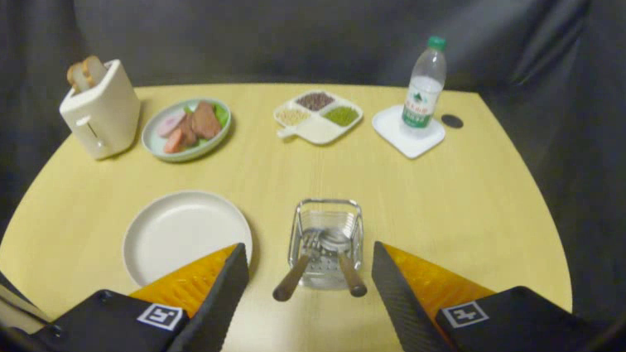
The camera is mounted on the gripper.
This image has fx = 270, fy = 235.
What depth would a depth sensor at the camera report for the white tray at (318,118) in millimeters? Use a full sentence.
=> The white tray at (318,118) lies at roughly 559 millimeters from the camera.
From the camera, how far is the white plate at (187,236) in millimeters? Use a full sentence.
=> From the viewpoint of this photo, the white plate at (187,236) is 378 millimeters away.
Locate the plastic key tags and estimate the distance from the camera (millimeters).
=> No plastic key tags in view, so I can't say.
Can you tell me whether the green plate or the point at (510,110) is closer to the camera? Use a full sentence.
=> Of the green plate and the point at (510,110), the lower depth value goes to the green plate.
